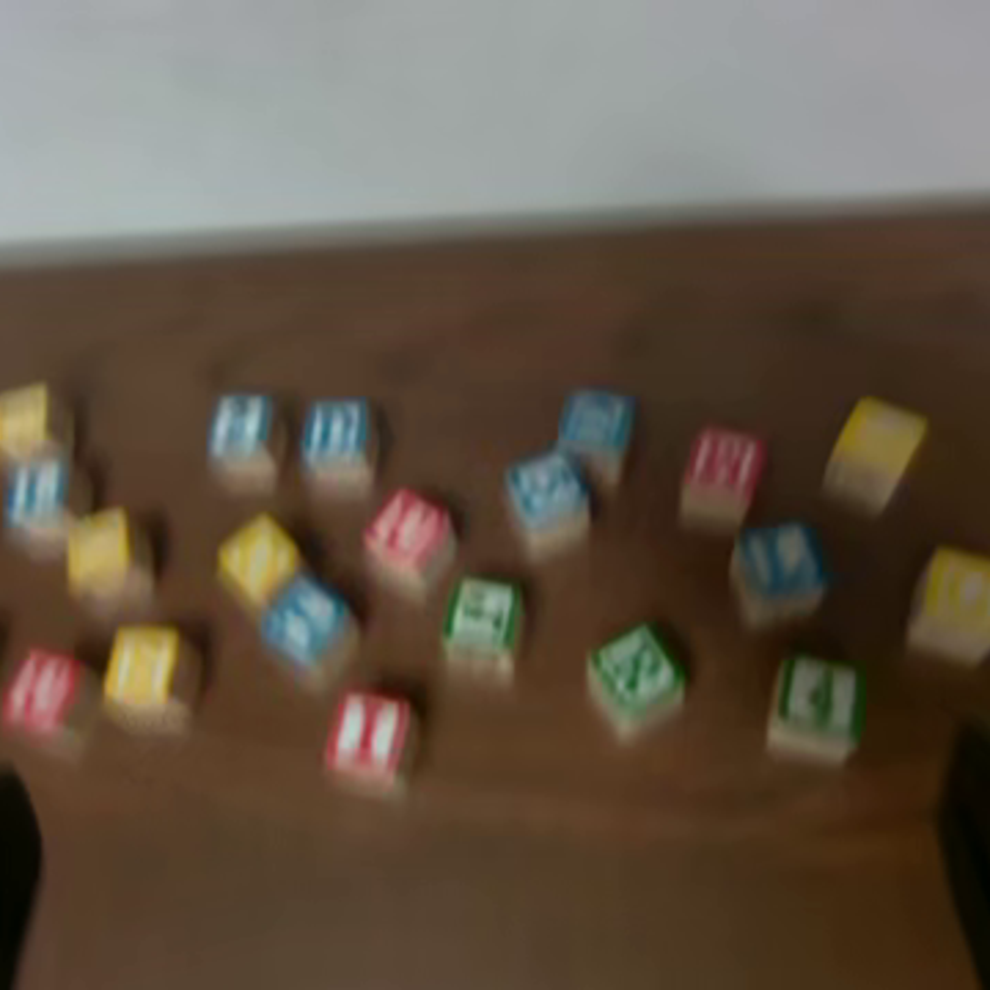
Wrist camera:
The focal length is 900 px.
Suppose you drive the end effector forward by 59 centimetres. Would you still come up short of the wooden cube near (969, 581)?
No.
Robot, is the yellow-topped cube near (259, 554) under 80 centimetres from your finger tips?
Yes.
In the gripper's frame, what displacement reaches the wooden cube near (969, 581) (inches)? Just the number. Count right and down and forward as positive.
(+8.0, +4.4, +9.5)
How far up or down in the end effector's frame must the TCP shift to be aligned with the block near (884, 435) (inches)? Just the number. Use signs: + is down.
+2.8
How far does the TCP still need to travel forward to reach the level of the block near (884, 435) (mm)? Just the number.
303
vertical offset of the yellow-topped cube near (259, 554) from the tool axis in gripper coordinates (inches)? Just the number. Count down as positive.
+5.1
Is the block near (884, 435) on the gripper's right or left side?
right
